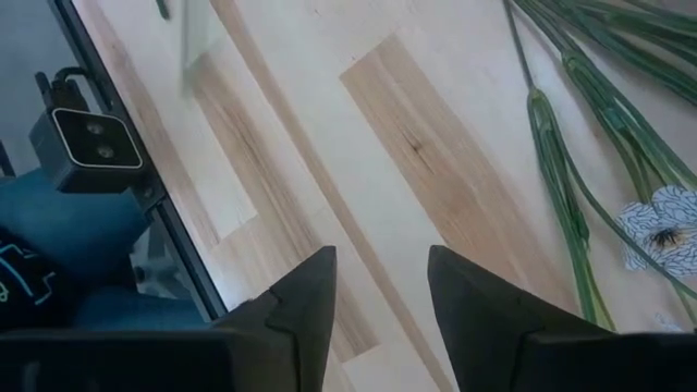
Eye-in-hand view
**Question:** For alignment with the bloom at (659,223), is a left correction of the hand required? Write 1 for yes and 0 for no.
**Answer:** 0

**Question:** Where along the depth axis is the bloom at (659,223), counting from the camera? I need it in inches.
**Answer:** 5.6 inches

